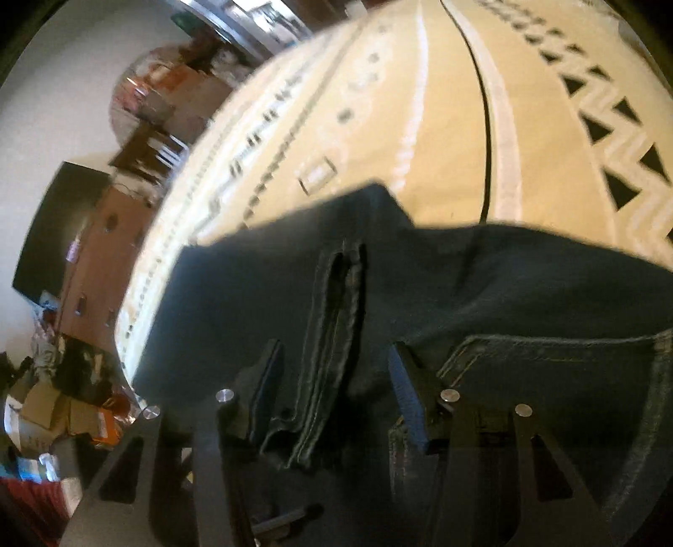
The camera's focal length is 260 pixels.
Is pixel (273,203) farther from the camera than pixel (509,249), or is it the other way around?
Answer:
pixel (273,203)
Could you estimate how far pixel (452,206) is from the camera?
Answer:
6.5 inches
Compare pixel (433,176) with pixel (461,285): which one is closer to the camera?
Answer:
pixel (461,285)
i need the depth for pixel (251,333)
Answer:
7.8 inches
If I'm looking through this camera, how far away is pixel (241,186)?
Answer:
14.0 inches
